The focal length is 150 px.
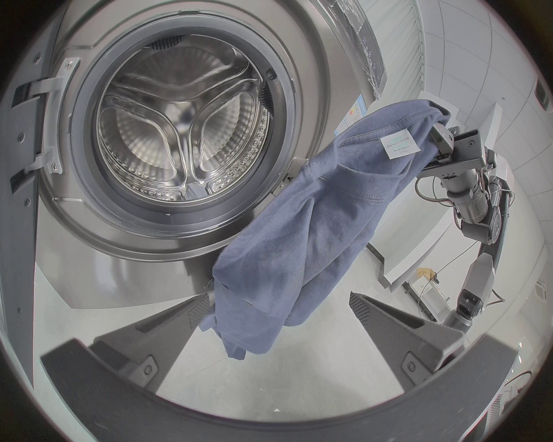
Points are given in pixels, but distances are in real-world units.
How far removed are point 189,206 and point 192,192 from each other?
0.577 feet

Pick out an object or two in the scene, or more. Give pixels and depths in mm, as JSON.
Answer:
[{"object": "drum", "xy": [179, 121], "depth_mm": 319}]

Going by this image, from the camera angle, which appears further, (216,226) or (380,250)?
(380,250)

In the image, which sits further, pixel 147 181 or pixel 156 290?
pixel 147 181

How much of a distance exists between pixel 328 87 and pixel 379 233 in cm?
259.1

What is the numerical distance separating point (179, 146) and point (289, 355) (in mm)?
791

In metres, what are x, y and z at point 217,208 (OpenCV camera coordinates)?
(-0.121, -0.025, 0.299)

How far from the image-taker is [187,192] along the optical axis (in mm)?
456

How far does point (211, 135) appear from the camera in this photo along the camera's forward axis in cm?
41.3

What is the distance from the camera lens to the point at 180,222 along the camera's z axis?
244mm

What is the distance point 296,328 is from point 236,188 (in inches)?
23.33

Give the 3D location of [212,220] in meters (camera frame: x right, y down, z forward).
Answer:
(-0.121, 0.000, 0.270)

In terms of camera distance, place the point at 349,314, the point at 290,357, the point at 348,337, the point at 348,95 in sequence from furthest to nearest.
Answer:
the point at 349,314
the point at 348,337
the point at 290,357
the point at 348,95

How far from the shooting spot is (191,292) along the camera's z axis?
1.299ft

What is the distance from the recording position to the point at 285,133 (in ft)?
0.741

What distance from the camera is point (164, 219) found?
230 mm

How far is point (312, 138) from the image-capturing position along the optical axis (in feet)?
0.875

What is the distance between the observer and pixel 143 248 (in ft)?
0.682
